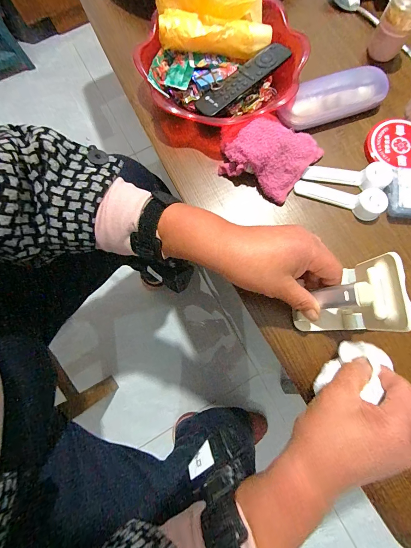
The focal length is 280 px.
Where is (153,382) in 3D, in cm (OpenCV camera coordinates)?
(-14.2, 29.9, 81.6)

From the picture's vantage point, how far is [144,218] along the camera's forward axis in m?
0.272

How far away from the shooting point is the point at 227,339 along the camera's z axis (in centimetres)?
81.6

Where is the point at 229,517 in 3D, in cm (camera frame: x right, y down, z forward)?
(2.1, 20.3, 25.1)

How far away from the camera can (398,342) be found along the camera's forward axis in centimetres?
30.6

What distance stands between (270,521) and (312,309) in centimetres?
17.2

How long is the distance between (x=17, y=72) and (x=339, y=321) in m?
1.395

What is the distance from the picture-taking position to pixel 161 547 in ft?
0.841

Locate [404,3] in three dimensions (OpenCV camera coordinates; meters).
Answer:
(0.252, -0.342, 0.307)

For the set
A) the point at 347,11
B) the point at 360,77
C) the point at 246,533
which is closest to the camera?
the point at 246,533

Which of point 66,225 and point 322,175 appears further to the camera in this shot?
point 322,175

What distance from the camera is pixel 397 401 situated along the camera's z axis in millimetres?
234

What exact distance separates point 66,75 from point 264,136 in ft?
3.695

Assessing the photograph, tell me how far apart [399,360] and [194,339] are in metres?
0.584

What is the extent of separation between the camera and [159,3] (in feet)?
1.066

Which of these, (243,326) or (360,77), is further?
(243,326)

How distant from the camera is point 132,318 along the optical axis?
0.848 metres

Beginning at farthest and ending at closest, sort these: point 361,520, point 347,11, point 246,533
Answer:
point 361,520 > point 347,11 > point 246,533

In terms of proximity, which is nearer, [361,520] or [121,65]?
[121,65]

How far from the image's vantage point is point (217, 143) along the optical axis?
354 millimetres

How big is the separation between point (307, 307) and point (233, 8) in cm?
38.1

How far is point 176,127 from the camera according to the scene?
0.368m

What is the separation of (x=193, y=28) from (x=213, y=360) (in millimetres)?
739
